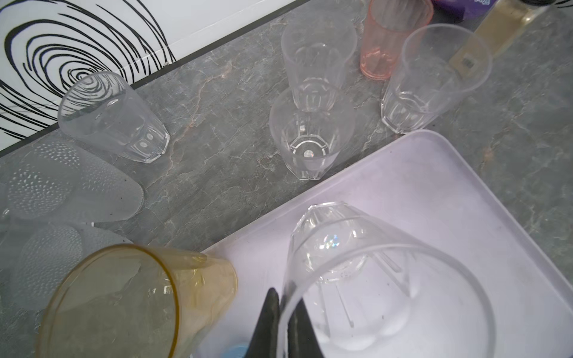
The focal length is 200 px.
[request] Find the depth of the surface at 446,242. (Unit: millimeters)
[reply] 234 mm
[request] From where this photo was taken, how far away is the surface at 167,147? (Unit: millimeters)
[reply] 308 mm
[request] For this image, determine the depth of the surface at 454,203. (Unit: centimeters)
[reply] 24.5 cm
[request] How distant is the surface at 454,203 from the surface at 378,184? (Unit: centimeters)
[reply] 9.0 cm
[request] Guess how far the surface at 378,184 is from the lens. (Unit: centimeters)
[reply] 25.9 cm
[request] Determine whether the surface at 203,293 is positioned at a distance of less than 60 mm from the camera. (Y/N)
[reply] N
